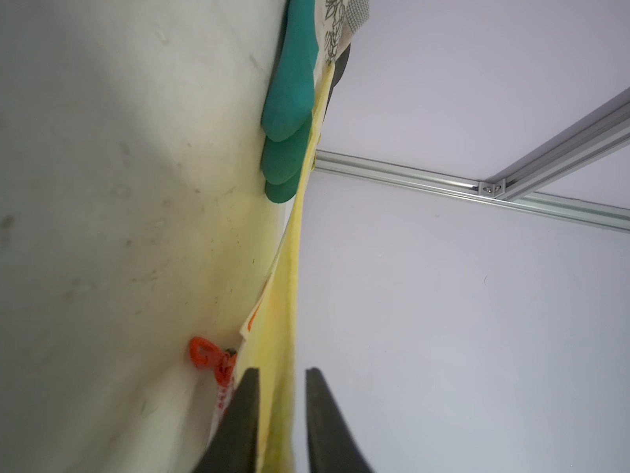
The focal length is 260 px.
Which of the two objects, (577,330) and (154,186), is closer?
(154,186)

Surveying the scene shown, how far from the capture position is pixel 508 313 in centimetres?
54.0

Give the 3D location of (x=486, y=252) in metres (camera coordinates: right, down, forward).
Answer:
(0.337, 0.028, 0.566)

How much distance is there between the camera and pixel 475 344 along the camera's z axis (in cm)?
52.3

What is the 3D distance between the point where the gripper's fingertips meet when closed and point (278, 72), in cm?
13.9

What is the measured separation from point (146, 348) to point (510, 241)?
0.66 metres

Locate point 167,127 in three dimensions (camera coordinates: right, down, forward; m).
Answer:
(-0.039, -0.027, 0.066)

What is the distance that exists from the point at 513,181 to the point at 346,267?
0.34 metres

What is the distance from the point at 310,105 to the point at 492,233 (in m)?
0.57

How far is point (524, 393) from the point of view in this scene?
509 millimetres

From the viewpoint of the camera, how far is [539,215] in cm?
58.8

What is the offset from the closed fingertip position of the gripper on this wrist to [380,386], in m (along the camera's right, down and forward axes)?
(0.124, 0.203, 0.401)

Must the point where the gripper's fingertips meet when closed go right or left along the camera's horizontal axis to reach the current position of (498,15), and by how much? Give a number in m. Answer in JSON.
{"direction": "right", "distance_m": 0.196}

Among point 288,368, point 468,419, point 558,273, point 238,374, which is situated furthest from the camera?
point 558,273

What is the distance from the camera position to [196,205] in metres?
0.09

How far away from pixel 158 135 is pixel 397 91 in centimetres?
40.7

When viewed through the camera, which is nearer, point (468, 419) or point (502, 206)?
point (468, 419)

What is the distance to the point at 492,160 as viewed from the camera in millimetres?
505

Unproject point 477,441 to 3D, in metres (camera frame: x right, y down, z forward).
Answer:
(0.273, 0.327, 0.485)

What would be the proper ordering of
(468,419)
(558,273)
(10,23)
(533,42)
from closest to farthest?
(10,23) < (533,42) < (468,419) < (558,273)

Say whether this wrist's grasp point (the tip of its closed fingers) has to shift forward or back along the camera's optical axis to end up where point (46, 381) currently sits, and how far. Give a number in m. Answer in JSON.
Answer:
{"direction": "back", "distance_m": 0.049}

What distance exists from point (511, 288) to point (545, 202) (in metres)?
0.18

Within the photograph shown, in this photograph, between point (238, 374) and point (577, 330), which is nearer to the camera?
point (238, 374)

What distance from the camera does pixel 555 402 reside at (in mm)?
509

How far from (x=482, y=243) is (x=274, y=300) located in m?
0.58

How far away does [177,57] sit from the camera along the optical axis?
0.210 feet

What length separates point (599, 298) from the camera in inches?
21.79
